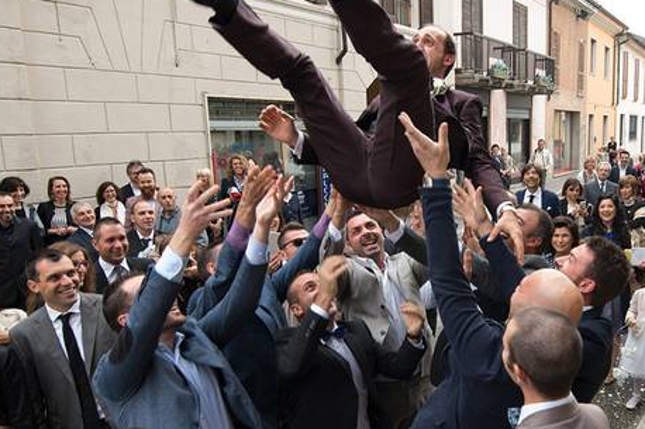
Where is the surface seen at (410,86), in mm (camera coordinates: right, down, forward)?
(352, -509, 2281)

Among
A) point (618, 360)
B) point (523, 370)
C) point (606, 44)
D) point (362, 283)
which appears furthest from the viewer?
point (606, 44)

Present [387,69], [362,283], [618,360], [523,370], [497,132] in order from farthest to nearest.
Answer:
[497,132], [618,360], [362,283], [387,69], [523,370]

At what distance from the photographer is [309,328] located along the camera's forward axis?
2.40 metres

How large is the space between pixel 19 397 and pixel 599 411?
7.82 feet

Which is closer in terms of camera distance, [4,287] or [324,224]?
[324,224]

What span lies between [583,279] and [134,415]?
1.82 meters

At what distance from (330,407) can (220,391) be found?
48cm

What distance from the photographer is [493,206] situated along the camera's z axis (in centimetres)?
270

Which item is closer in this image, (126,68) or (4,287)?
(4,287)

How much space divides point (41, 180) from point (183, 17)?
3.03 meters

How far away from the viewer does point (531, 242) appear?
390 centimetres

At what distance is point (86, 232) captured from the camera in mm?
5667

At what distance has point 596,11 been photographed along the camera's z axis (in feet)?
84.5

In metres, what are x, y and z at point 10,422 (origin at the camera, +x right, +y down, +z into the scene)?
(-1.36, 0.91, 2.67)

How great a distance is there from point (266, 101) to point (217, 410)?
26.8 ft

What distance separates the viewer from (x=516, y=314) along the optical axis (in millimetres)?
1733

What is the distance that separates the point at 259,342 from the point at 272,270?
3.47 ft

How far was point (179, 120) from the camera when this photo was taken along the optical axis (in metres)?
8.49

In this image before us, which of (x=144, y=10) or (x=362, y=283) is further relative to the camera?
(x=144, y=10)

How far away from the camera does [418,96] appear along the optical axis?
2314 mm

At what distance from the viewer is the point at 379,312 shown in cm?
305

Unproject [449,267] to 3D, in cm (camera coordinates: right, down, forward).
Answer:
(44, 18, 201)
